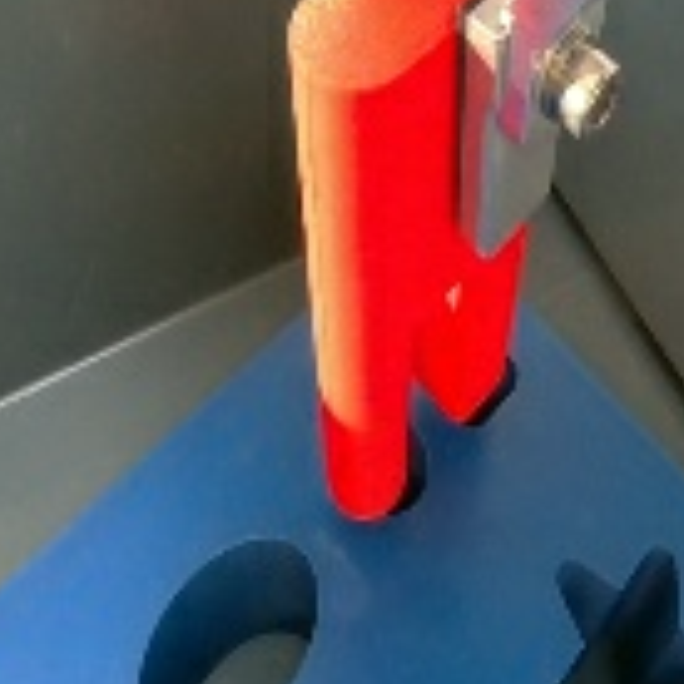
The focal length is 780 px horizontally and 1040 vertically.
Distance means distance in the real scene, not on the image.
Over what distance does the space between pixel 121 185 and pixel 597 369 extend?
0.569ft

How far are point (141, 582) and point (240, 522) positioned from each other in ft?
0.08

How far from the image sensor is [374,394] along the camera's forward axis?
15.7 cm

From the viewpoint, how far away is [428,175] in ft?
0.42

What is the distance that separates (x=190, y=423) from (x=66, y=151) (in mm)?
83

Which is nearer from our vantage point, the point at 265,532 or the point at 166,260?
the point at 265,532

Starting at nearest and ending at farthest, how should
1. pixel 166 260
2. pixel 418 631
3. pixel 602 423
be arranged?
pixel 418 631, pixel 602 423, pixel 166 260

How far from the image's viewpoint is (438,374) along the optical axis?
19.0 centimetres

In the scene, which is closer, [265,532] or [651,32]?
[265,532]

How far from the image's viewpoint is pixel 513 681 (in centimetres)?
18.1

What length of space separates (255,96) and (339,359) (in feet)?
0.44

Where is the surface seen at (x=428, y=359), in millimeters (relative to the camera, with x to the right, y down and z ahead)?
(21, 3, 189)

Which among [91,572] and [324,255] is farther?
[91,572]

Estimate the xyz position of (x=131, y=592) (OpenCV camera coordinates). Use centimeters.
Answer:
(-5.0, 4.5, 19.1)

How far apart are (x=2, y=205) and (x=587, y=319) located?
8.02 inches

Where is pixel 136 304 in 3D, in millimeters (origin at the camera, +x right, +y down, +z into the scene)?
(-71, -10, 279)

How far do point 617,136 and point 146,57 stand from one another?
176 mm

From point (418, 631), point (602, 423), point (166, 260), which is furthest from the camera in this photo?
point (166, 260)

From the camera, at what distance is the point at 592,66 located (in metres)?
0.11

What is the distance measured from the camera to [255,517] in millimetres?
199

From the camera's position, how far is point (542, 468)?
20.6 cm

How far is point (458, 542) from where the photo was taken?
0.644ft

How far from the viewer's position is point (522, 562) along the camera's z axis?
19.4cm
